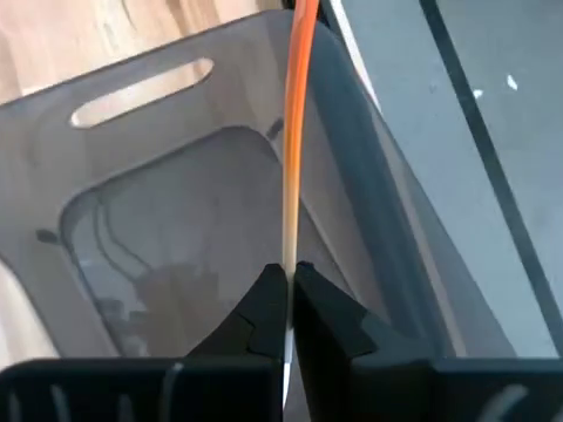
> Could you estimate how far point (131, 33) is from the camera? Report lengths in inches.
8 in.
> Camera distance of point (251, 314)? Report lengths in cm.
7 cm.
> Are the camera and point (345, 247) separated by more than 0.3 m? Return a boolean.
False
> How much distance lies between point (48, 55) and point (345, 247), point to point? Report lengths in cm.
19 cm.
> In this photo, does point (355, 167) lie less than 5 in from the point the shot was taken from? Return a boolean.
False
